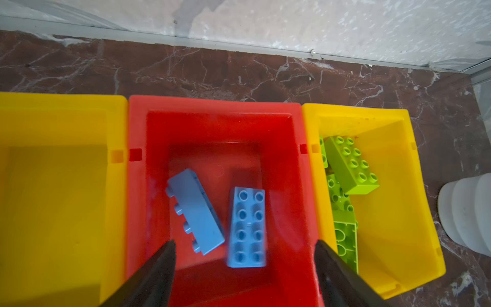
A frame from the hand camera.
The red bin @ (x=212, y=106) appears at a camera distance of 116 mm.
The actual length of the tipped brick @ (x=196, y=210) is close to 65 mm.
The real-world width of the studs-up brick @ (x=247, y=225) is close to 31 mm.
